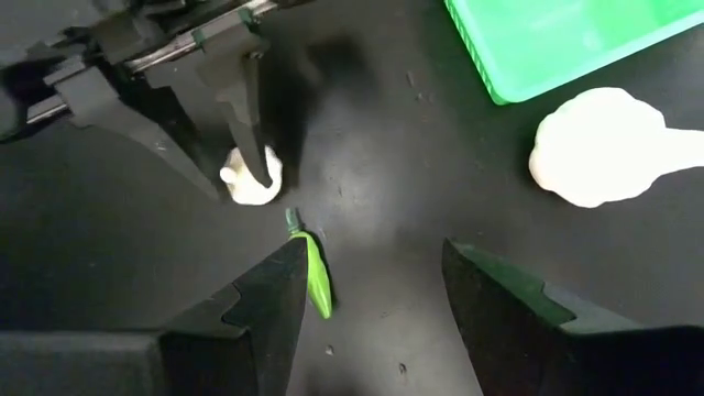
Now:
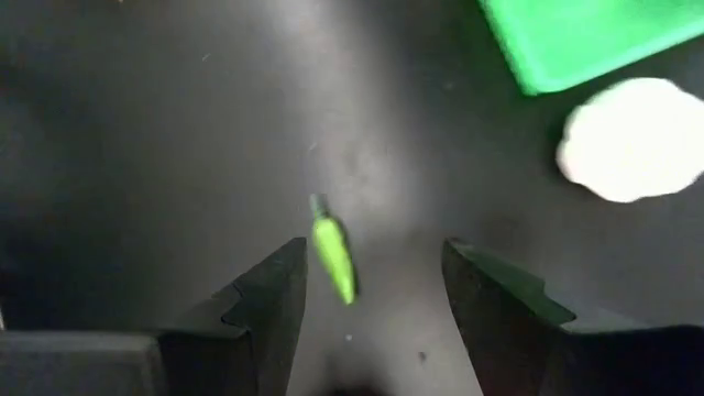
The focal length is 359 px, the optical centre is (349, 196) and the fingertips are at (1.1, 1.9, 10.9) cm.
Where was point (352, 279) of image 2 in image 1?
[329, 293]
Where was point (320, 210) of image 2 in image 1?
[295, 224]
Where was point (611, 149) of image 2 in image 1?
[576, 156]
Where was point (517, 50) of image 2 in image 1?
[485, 61]
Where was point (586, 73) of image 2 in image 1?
[550, 83]
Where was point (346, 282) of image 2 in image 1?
[323, 295]
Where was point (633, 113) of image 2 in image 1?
[594, 121]
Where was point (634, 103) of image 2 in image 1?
[594, 112]
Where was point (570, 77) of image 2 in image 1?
[535, 87]
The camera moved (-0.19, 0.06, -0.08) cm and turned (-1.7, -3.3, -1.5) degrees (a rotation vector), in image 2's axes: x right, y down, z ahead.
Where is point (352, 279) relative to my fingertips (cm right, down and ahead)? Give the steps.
Match in image 1: (329, 293)
Lens distortion: small
With the camera's turn undone = (329, 293) rotated by (1.7, 3.3, 1.5) degrees = (347, 281)
Shift in x = 347 - 352 = -5 px, too small to triangulate
Depth by eye ~ 21.7 cm
Right of the camera = (x - centre x) * depth / focal length = (352 - 349) * 21.7 / 359 = 0.2 cm
Down from the camera = (y - centre y) * depth / focal length = (279 - 196) * 21.7 / 359 = 5.0 cm
From the fingertips = (right, down, depth) - fingertips = (0.2, 5.0, 21.7) - (1.1, 1.9, 10.9) = (-0.9, 3.1, 10.8) cm
Would the fingertips close on that exact spot? no
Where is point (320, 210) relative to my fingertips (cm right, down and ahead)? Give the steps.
Match in image 1: (295, 224)
Lens distortion: small
With the camera's turn undone = (295, 224) rotated by (1.7, 3.3, 1.5) degrees = (315, 212)
Shift in x = 315 - 320 = -5 px, too small to triangulate
Depth by eye ~ 23.1 cm
Right of the camera = (x - centre x) * depth / focal length = (320 - 349) * 23.1 / 359 = -1.9 cm
Down from the camera = (y - centre y) * depth / focal length = (210 - 196) * 23.1 / 359 = 0.9 cm
From the fingertips = (right, down, depth) - fingertips = (-1.9, 0.9, 23.1) - (1.1, 1.9, 10.9) = (-3.0, -1.0, 12.2) cm
Would the fingertips close on that exact spot? no
